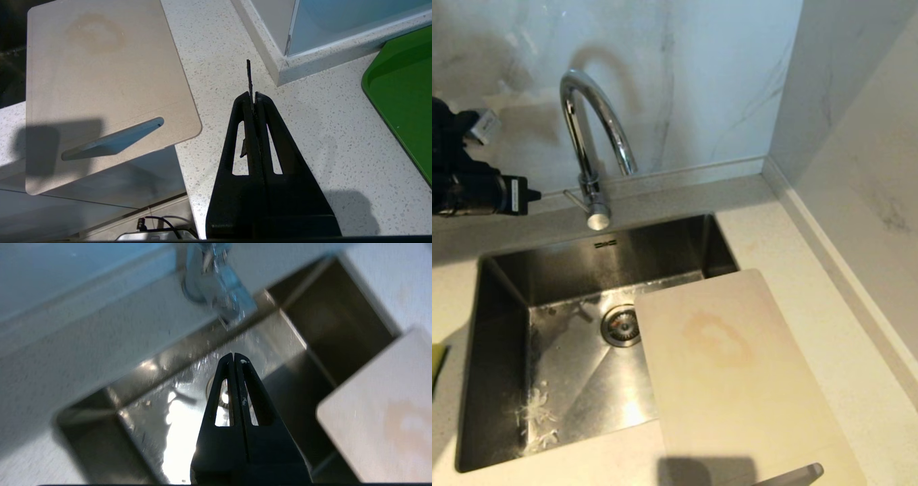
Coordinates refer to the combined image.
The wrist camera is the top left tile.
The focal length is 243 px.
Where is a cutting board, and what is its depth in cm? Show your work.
Position in the image: (102, 77)
Endpoints: (25, 104), (177, 52)
Size in pixels = sqrt((177 - 25)^2 + (104 - 52)^2) = 161 px
True size: about 24.8 cm
Depth = focal length * true size / size in pixels = 243 * 24.8 / 161 = 37.4 cm
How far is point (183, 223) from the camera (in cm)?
109.1
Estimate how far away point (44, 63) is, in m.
0.410
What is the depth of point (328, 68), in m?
0.388
